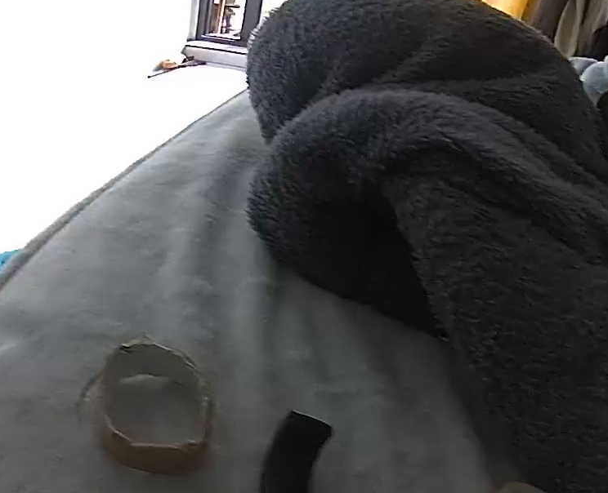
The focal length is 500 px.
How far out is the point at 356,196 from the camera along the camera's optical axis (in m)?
0.241

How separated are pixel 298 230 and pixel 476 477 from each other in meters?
0.150

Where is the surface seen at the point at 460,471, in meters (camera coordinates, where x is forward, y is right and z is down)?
(0.199, 0.070, 0.098)

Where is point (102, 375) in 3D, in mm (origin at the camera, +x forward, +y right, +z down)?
(175, -77, 46)

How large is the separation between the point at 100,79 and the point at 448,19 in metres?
1.669

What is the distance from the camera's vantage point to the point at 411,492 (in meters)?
0.186

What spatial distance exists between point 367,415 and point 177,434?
0.085 metres

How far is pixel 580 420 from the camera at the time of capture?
0.170 metres

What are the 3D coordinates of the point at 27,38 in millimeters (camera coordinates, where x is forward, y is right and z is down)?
(1212, -785, -647)

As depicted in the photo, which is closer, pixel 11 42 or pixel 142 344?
pixel 142 344

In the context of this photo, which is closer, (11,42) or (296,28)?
(296,28)

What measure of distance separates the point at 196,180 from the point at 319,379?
18.5 centimetres

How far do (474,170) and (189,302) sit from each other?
0.481 ft

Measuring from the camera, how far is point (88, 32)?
148.8cm

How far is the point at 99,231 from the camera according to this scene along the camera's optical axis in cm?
29.3

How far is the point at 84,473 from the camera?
15.8 cm

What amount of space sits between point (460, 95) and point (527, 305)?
133 mm

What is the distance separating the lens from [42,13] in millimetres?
1230

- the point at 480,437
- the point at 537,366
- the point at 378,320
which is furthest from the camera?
the point at 378,320

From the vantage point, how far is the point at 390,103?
220 mm

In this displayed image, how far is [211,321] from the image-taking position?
0.777 feet

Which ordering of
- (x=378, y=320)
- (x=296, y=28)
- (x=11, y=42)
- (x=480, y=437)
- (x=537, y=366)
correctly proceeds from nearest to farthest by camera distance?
1. (x=537, y=366)
2. (x=480, y=437)
3. (x=378, y=320)
4. (x=296, y=28)
5. (x=11, y=42)

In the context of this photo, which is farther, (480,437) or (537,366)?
(480,437)
